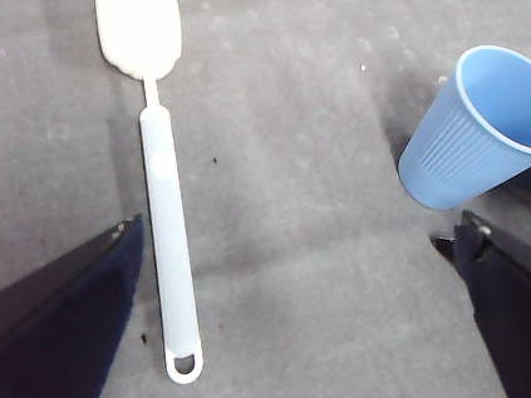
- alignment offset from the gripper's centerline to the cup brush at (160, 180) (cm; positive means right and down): (-9, 9)
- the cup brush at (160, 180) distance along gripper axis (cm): 20
